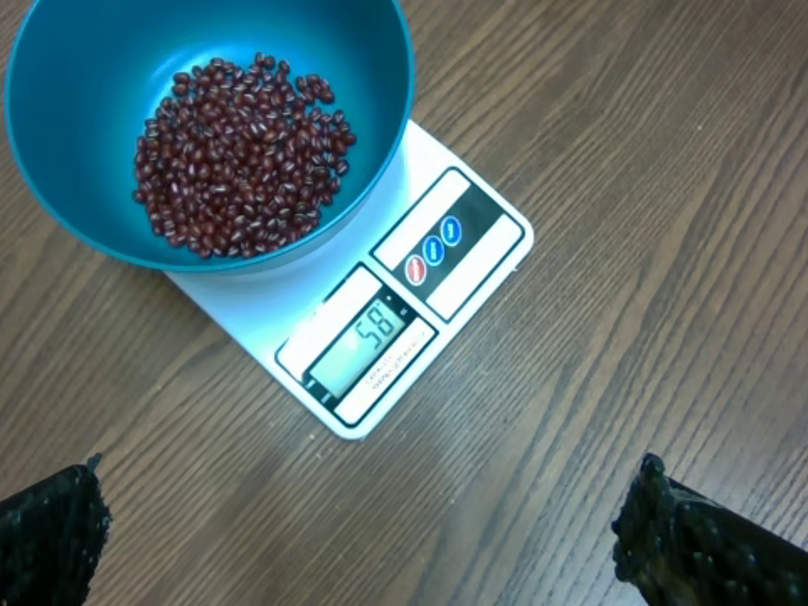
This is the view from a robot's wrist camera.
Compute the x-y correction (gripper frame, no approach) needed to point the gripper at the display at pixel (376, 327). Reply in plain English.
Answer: The alignment correction needed for the display at pixel (376, 327) in the gripper frame is 0.2 cm right and 6.3 cm down.
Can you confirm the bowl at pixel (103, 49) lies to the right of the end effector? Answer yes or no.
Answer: No
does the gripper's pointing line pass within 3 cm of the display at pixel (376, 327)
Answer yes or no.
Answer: No
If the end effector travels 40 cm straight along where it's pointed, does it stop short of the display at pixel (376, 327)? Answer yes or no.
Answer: No
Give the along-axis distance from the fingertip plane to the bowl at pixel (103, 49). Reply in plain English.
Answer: Along the gripper's pointing direction, the bowl at pixel (103, 49) lies ahead of the fingertips by 21.6 cm.
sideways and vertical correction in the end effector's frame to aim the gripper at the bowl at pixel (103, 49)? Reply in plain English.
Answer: In the tool frame, pointing the fingers straight at the bowl at pixel (103, 49) calls for a shift of 12.9 cm left and 6.7 cm up.
